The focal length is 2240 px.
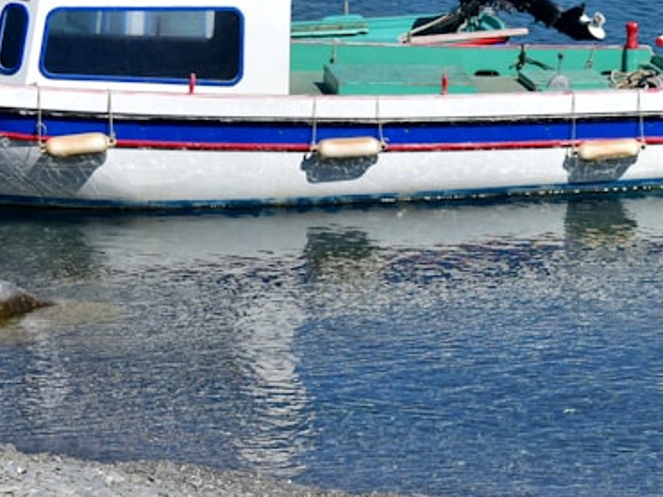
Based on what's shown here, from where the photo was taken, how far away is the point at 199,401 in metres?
15.9

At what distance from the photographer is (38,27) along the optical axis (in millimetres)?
18629

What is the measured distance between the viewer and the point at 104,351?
656 inches

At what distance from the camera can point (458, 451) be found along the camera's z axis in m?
15.2

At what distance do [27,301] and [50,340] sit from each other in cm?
63

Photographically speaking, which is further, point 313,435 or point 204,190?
point 204,190

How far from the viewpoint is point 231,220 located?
19425 mm

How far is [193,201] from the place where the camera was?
19380 mm

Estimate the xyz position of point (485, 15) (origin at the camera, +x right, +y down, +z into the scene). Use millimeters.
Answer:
(1487, -2255, 21608)

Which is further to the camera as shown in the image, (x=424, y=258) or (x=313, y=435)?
(x=424, y=258)

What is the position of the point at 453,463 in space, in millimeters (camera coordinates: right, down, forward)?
(806, 1426, 14976)

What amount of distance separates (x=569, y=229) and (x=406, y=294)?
217 centimetres

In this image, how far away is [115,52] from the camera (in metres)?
18.9

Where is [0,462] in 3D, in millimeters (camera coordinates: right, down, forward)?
(-2020, 1303, 13746)

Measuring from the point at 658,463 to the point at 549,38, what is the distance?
9852mm

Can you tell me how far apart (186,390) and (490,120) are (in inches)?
179

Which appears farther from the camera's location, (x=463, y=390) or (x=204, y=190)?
(x=204, y=190)

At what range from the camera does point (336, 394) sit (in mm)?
16173

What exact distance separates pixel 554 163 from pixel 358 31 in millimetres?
2627

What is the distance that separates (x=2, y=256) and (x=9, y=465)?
16.9 feet

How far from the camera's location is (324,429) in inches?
612
